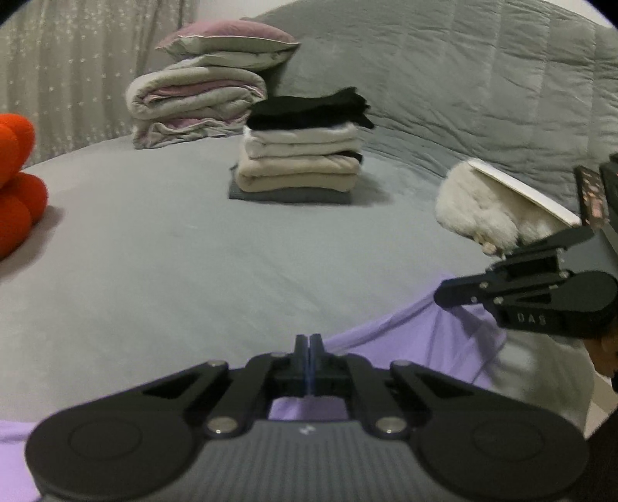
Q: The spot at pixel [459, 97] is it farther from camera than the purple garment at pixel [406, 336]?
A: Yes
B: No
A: A
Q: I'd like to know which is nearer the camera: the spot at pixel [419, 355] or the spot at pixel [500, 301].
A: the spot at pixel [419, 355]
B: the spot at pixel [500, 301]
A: B
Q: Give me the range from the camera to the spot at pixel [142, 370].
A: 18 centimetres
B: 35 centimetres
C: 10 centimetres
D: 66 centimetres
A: A
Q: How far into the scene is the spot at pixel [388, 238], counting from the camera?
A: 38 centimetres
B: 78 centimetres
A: A
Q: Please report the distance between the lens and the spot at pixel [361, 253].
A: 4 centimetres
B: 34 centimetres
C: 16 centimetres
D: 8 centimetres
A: B
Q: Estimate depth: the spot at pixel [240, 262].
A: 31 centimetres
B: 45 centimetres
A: A
